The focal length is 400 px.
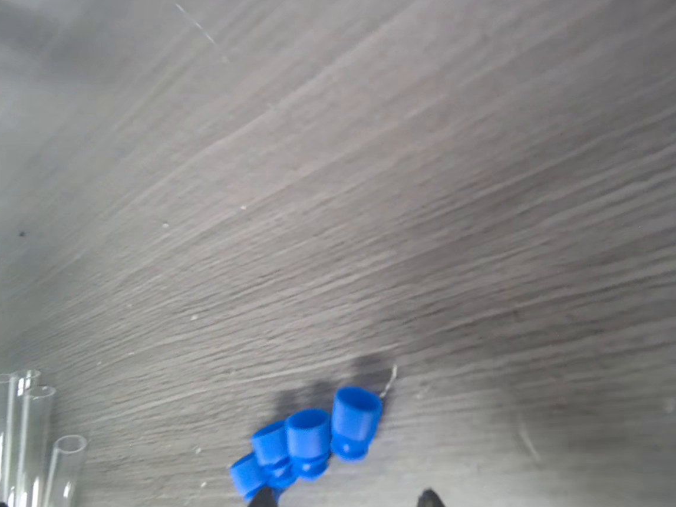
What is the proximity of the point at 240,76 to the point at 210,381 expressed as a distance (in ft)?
0.437

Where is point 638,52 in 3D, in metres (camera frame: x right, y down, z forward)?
(0.080, -0.049, 0.104)

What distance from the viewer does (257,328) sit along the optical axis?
0.174m

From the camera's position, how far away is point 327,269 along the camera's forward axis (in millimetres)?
155

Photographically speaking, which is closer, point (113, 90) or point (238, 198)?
point (238, 198)

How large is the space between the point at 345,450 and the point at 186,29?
204mm

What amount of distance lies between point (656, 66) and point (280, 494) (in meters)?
0.184

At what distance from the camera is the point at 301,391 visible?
15.8 centimetres

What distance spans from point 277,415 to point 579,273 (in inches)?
4.89

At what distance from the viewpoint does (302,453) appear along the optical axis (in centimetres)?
13.6

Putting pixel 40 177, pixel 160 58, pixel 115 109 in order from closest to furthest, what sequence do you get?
pixel 160 58
pixel 115 109
pixel 40 177

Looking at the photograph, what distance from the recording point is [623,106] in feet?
0.343

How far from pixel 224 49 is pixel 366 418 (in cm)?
16.9

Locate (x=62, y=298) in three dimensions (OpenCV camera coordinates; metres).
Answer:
(-0.185, 0.029, 0.277)

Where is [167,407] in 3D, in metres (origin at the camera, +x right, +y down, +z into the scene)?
(-0.088, 0.076, 0.207)

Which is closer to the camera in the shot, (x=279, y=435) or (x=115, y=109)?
(x=279, y=435)

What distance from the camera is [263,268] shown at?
0.174 meters

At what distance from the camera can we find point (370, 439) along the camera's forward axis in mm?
129

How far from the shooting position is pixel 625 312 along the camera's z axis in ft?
0.326

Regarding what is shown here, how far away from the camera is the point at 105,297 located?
0.247m

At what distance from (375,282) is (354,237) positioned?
18mm

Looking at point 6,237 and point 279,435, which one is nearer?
point 279,435

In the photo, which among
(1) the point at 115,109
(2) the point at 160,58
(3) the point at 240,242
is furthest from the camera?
(1) the point at 115,109
